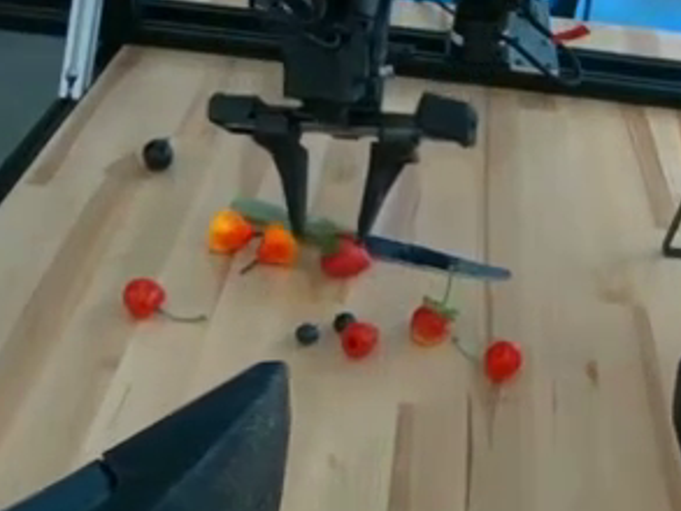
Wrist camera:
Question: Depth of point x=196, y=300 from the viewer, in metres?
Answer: The depth is 0.531 metres.

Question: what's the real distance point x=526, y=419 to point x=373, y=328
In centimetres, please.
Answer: That's roughly 11.4 centimetres.

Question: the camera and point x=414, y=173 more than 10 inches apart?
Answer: Yes

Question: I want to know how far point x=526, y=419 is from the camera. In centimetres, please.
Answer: Roughly 46.0 centimetres from the viewpoint.

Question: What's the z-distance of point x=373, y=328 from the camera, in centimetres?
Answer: The depth is 49.7 centimetres.

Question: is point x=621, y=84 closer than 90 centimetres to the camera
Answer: Yes

